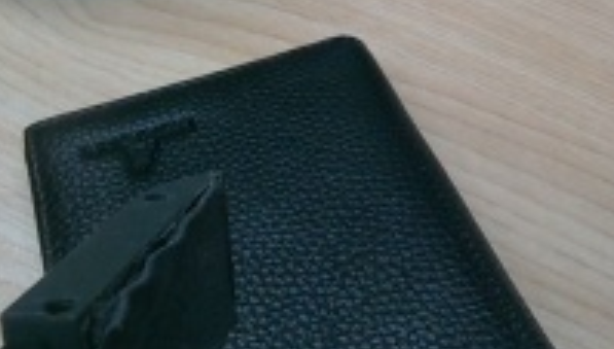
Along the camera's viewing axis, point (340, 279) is 148 mm out.
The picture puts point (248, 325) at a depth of 144 mm.
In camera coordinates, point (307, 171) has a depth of 167 mm.
